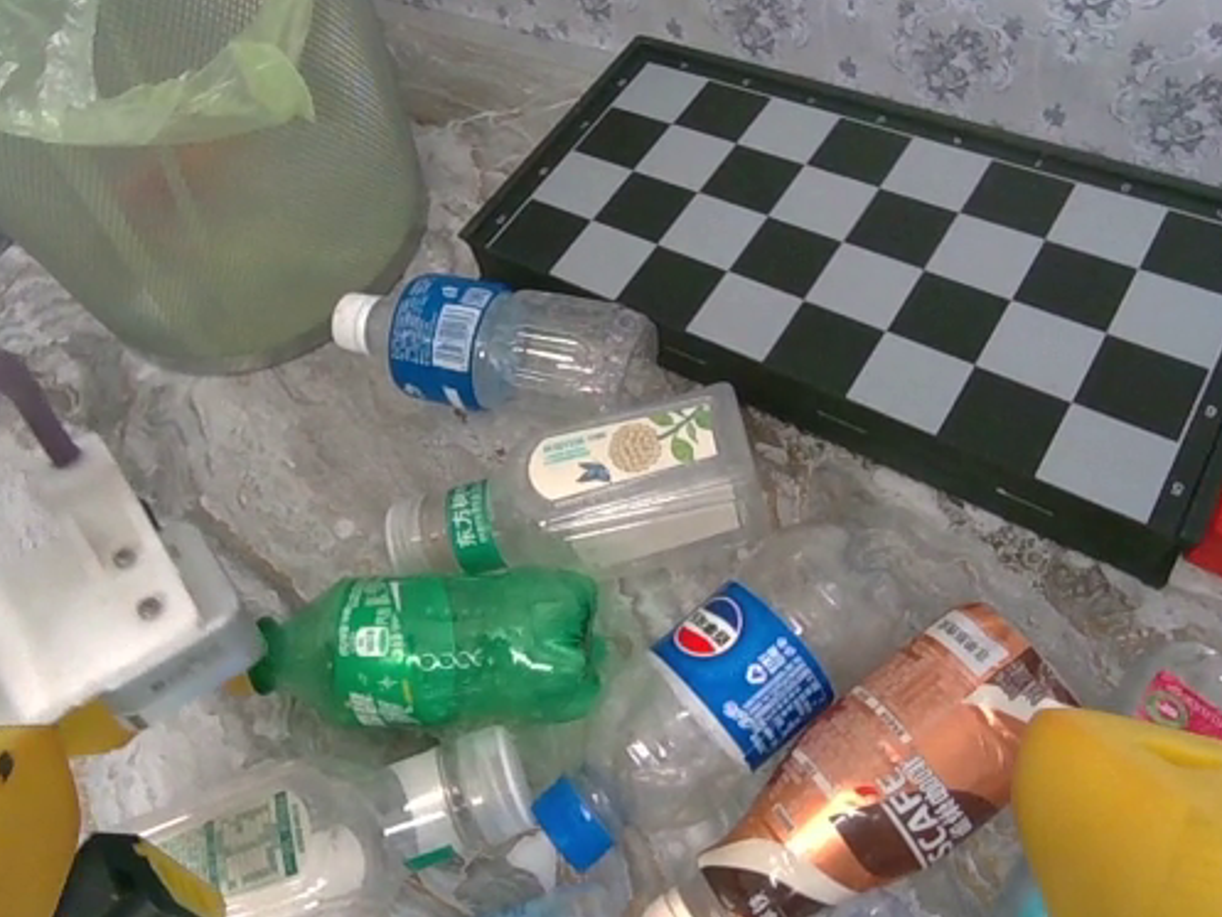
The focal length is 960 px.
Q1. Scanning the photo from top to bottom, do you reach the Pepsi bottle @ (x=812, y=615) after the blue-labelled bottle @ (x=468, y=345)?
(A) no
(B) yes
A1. B

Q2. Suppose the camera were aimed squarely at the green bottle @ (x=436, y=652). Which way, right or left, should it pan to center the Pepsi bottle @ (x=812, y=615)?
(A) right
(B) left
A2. A

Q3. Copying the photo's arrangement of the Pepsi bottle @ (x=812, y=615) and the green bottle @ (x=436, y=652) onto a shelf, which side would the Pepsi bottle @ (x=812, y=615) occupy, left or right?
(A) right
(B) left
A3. A

